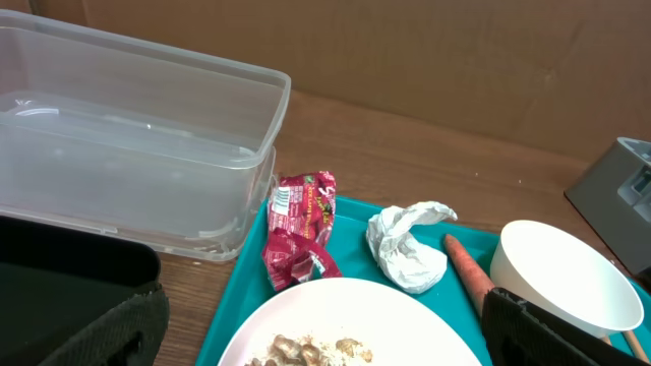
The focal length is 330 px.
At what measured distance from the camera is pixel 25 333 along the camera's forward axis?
0.674ft

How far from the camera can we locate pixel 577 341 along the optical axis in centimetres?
6.4

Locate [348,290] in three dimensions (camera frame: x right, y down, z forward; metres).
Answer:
(0.017, 0.084, 0.259)

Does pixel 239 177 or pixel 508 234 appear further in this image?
pixel 508 234

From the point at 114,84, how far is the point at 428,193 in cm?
40.4

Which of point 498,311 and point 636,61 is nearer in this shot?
point 498,311

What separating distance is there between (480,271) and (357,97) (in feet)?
1.293

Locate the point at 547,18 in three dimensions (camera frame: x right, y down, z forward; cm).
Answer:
(34.2, -25.5, 50.5)

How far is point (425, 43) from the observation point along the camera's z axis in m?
0.541

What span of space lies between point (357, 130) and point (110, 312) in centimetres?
48.1

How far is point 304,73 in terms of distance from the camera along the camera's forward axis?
588mm

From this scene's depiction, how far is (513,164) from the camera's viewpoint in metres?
0.557

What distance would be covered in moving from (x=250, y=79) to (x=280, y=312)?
25.0cm

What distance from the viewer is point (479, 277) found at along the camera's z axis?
30.2 cm

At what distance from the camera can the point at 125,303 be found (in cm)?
7.7

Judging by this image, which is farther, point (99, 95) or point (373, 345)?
point (99, 95)

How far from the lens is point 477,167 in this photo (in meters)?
0.523

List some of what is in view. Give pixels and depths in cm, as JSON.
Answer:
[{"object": "wrapper", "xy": [300, 224], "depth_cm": 30.3}]
